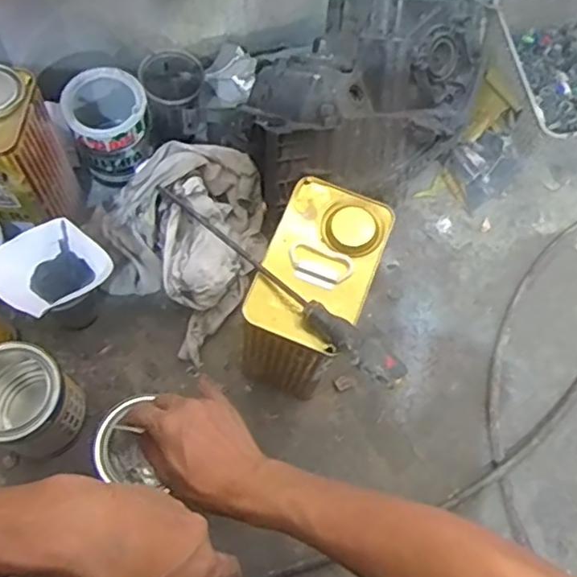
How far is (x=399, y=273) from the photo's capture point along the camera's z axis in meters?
0.87

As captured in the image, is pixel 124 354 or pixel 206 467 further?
pixel 124 354

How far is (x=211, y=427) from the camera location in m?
0.48

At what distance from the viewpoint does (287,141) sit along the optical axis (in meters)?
0.79

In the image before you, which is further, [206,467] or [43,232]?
[43,232]

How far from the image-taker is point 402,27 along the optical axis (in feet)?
2.75

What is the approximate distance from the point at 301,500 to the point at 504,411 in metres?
0.45

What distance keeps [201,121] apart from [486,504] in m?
0.62

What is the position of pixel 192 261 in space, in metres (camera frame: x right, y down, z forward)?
(-0.121, -0.035, 0.778)

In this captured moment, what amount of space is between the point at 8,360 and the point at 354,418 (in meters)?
0.42

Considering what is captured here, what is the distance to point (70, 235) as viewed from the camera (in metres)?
0.71

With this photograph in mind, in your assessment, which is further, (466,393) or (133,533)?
(466,393)

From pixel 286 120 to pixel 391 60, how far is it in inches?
6.13

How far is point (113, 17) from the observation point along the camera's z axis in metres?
0.85

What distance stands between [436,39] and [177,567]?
0.77 metres

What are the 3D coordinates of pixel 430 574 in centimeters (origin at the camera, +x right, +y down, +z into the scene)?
(8.6, 17.3, 37.2)

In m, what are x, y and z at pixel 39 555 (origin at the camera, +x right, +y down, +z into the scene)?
(-0.130, 0.140, 0.322)

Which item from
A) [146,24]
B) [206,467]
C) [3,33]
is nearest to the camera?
[206,467]

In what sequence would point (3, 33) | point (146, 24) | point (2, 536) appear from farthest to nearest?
1. point (146, 24)
2. point (3, 33)
3. point (2, 536)

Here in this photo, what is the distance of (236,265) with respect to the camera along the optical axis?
2.565 feet

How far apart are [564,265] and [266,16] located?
0.59m

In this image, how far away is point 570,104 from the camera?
36.88 inches

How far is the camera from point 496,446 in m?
0.78
